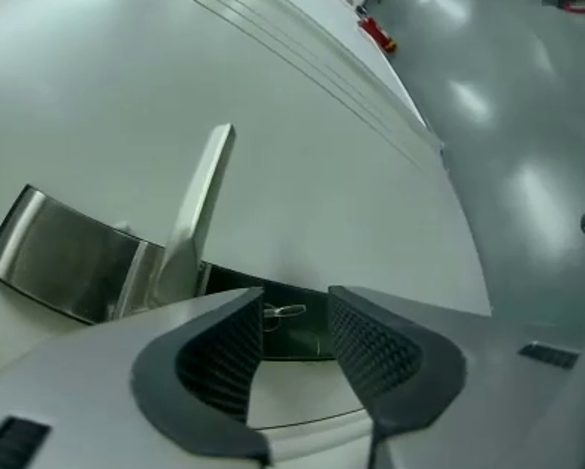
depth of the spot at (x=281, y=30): 43.2 cm.
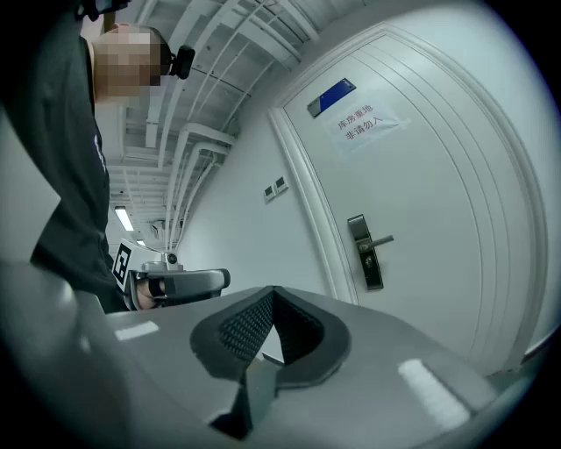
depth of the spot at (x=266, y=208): 89.9 cm.
